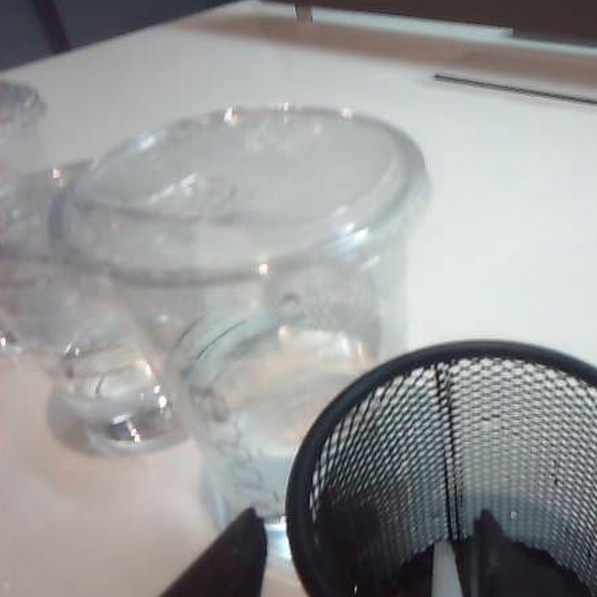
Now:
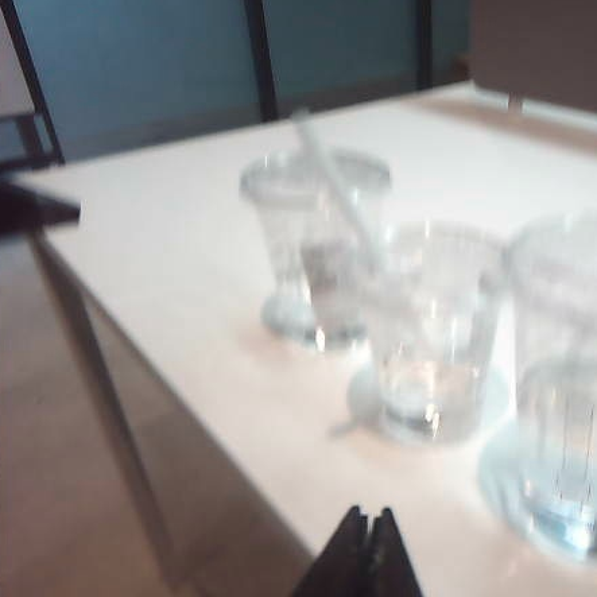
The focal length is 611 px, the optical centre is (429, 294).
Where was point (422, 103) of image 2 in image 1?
[196, 23]
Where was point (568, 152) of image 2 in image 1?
[358, 61]
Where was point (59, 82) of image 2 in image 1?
out of view
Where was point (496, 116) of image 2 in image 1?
[283, 29]
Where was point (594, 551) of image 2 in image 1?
hidden
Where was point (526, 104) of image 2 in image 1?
[315, 12]
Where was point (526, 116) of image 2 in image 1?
[317, 25]
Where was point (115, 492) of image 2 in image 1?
out of view
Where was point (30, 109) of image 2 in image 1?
out of view
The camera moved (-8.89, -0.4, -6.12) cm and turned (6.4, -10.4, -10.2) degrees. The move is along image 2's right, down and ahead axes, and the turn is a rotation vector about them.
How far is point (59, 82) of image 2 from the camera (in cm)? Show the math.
Match in image 1: out of view, so can't triangulate
Depth by eye ≈ 244.2 cm
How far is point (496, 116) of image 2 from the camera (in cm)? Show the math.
Match in image 1: (283, 29)
Lens distortion: small
Without the rotation = (283, 29) rotated by (-6.4, 10.4, 10.2) degrees = (440, 100)
Disparity in x = 440 - 496 = -56 px
Pixels from centre = 440 - 429 = 11 px
Depth = (focal length × move right - pixels from centre × move ahead) / disparity = (611 × (-8.89) - 11 × (-6.12)) / (-56) = (-5431.79 - (-67.32)) / (-56) = -5364.47 / (-56) = 95.8 cm
